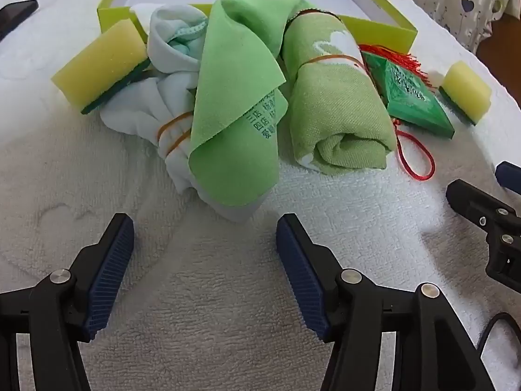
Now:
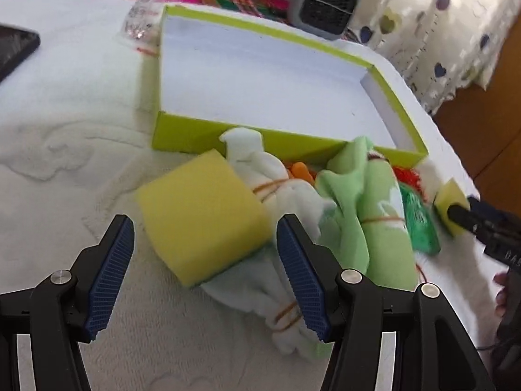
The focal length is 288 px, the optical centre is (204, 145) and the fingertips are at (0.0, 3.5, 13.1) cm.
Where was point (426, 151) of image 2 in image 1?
[415, 31]
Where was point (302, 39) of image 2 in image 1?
out of view
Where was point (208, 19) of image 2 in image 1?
out of view
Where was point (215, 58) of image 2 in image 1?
out of view
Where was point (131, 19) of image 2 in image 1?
out of view
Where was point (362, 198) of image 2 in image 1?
[292, 44]
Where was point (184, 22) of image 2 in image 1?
out of view
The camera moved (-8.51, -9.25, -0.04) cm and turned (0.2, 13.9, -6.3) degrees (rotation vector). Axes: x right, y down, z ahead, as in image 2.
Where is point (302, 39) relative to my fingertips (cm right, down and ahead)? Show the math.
Match in image 1: out of view, so can't triangulate
Depth by eye ≈ 29.6 cm
Right of the camera ≈ 11.2 cm
Down from the camera ≈ -12.0 cm
From the fingertips = (right, down, depth) - fingertips = (11.2, -12.0, 29.6) - (0.0, 3.5, 13.1) = (11.2, -15.5, 16.5) cm
Would the fingertips close on that exact spot? no
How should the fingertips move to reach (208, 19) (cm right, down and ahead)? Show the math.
Match in image 1: out of view, so can't triangulate
Depth by eye ≈ 26.9 cm
Right of the camera ≈ 0.4 cm
Down from the camera ≈ -12.6 cm
From the fingertips = (right, down, depth) - fingertips = (0.4, -12.6, 26.9) - (0.0, 3.5, 13.1) = (0.4, -16.1, 13.8) cm
Would the fingertips close on that exact spot? no
